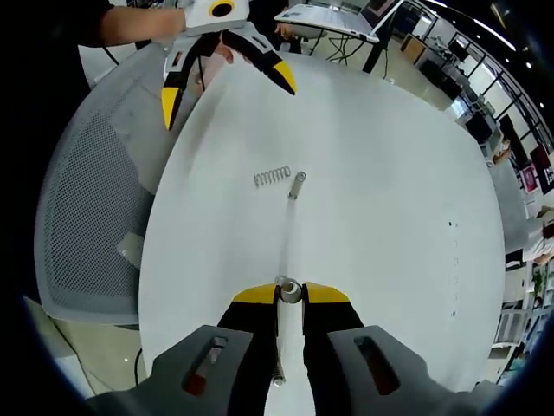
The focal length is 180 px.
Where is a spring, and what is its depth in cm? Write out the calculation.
Pixel: (275, 175)
Edge pixels: (253, 181), (290, 171)
Apparent size = √((290 - 253)² + (181 - 171)²) = 38 px
Actual size ≈ 5.6 cm
Distance from the camera = focal length · actual size / apparent size = 180 · 5.6 / 38 = 26.5 cm
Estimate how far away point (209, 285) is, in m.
0.203
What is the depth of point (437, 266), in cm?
25.1
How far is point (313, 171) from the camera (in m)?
0.276
